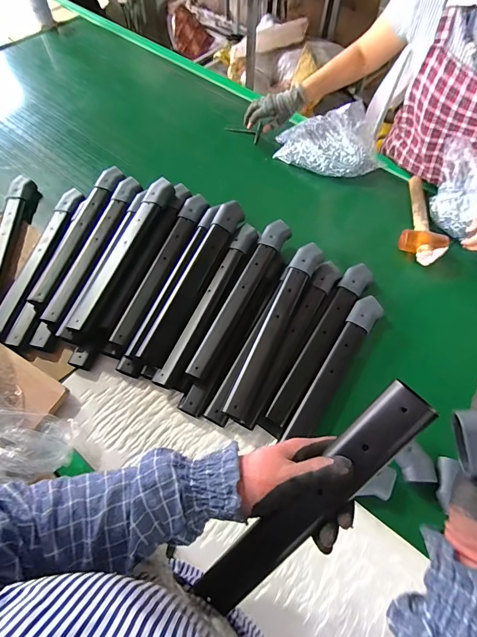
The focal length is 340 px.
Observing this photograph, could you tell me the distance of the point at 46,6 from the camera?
1.311 metres

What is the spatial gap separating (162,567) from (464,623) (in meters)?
0.266

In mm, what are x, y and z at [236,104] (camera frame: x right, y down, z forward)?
(-7, -690, 1103)

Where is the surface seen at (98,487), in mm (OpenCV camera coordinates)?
(-136, 165, 334)

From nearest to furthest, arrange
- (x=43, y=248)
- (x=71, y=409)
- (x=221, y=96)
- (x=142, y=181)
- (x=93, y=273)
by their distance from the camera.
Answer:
(x=71, y=409)
(x=93, y=273)
(x=43, y=248)
(x=142, y=181)
(x=221, y=96)

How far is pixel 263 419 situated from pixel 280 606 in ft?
0.847

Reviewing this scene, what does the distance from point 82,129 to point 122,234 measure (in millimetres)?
570

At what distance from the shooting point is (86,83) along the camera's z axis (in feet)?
4.002

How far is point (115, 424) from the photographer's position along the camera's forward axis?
1.977 feet

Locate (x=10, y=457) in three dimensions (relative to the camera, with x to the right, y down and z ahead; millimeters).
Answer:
(-321, 195, 481)

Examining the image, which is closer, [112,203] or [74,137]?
[112,203]

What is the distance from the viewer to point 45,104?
107.6 cm

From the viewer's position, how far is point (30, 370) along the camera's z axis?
0.617 meters

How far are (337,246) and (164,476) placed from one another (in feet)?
2.934

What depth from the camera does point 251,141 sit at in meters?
1.012

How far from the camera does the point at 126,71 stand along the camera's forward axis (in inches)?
51.00

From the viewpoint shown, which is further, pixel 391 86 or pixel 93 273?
pixel 391 86

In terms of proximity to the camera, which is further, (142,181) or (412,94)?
(142,181)

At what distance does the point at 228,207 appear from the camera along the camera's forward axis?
0.749m

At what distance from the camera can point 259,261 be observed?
72.0 cm

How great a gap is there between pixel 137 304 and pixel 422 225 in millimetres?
675

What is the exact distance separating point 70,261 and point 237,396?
0.453m

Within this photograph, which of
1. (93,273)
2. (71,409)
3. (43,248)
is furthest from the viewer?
(43,248)
